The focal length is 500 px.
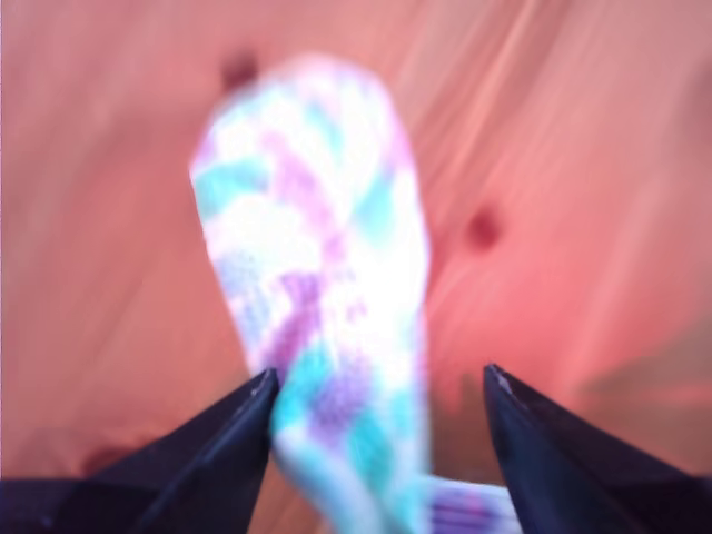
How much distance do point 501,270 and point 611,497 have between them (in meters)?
0.11

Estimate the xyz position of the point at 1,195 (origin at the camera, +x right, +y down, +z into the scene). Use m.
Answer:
(-0.151, -0.032, 0.211)

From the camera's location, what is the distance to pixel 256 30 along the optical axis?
0.690ft

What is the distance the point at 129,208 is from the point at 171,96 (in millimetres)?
50

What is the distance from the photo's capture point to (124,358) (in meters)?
0.19

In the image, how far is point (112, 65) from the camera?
0.709 ft

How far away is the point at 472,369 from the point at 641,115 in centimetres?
11.0

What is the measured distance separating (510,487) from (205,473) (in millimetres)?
68

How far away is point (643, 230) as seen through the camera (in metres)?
0.17

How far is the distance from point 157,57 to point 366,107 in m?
0.09

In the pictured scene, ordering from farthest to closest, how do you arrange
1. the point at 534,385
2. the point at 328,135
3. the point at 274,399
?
the point at 328,135
the point at 534,385
the point at 274,399

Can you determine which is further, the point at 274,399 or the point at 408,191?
the point at 408,191

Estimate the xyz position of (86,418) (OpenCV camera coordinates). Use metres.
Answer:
(-0.103, 0.054, 0.187)

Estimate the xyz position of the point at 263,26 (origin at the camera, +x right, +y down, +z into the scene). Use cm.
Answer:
(-4.2, -10.3, 21.0)

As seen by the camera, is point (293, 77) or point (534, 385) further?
point (293, 77)

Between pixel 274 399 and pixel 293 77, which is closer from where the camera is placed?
pixel 274 399

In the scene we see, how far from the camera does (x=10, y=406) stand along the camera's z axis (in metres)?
0.19

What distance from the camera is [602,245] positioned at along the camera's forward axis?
17.5 centimetres

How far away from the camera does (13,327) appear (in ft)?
0.65

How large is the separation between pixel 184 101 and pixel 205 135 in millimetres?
19

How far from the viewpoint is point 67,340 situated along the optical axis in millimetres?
194

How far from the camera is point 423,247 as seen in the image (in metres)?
0.18

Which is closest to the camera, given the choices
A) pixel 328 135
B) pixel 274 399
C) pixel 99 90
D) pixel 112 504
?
pixel 112 504
